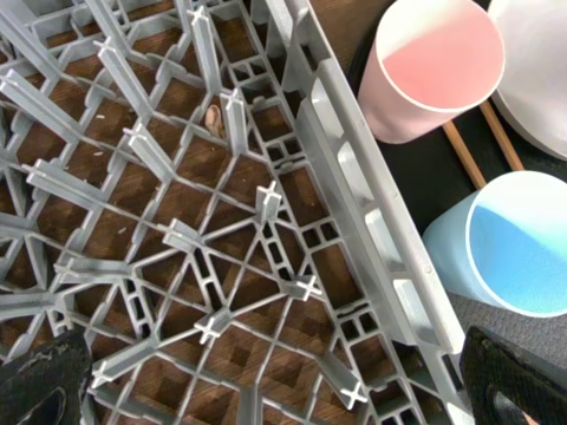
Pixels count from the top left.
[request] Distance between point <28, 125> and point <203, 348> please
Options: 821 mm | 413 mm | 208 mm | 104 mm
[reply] 208 mm
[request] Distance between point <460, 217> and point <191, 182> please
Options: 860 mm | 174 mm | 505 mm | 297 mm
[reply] 174 mm
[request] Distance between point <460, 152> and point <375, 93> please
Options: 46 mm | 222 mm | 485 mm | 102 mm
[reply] 102 mm
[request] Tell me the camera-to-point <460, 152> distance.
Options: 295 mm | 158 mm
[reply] 295 mm
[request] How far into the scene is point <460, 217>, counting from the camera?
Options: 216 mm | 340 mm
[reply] 216 mm
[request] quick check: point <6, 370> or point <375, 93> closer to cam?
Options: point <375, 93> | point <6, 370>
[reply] point <6, 370>
